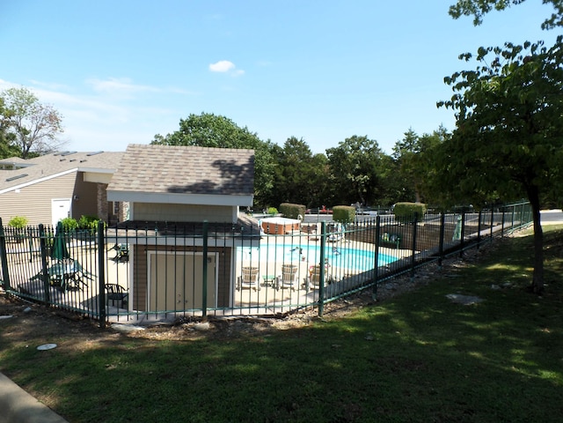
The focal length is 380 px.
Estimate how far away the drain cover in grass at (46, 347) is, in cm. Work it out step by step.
Edge pixels: (36, 348), (57, 345)
Actual span ≈ 29.5 cm
Apparent span = √((57 - 36)² + (348 - 345)²) = 21 px
Distance from the camera = focal length · actual span / apparent span = 380 · 29.5 / 21 = 533.8 cm
